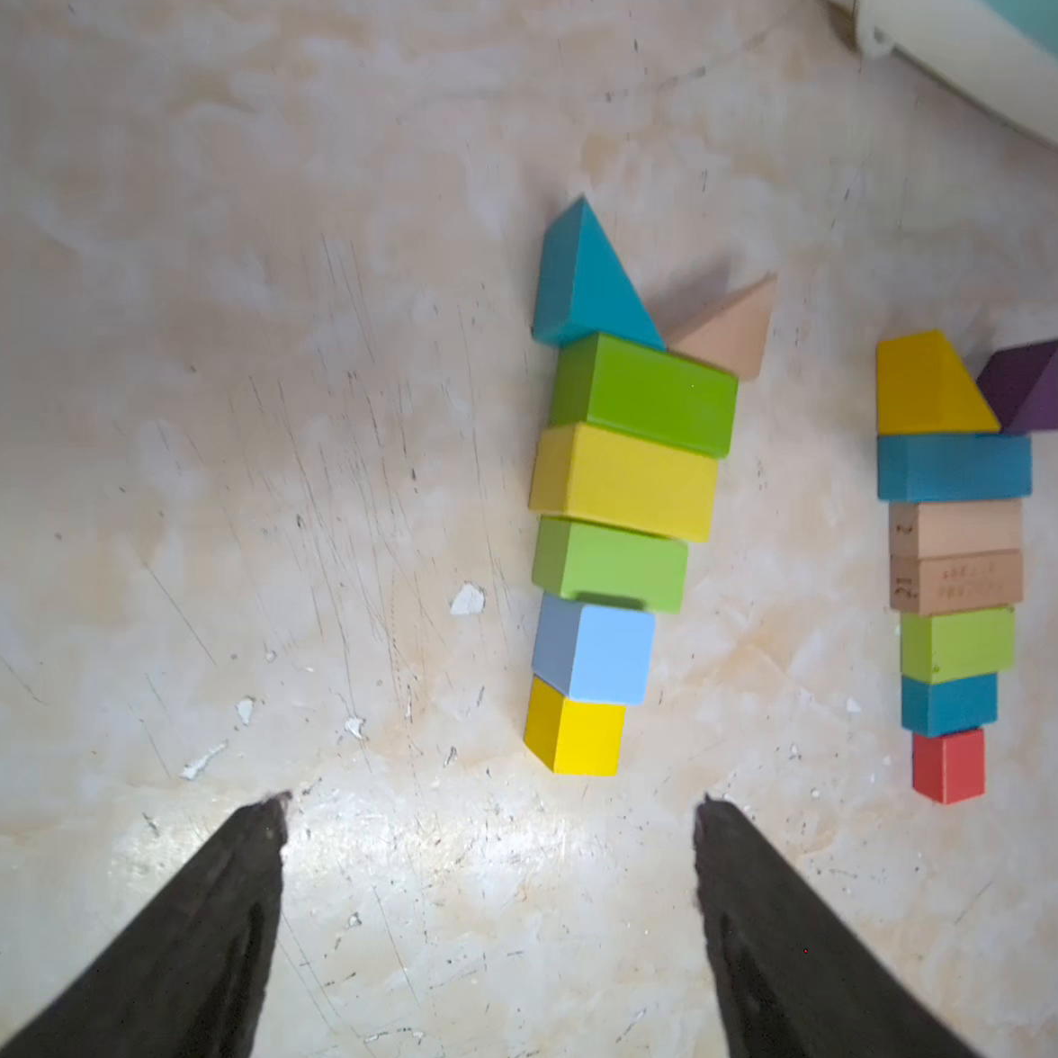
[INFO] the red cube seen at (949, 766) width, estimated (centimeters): 3.5
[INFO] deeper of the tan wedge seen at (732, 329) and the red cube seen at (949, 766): red cube
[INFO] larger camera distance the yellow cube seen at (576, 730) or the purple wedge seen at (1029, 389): purple wedge
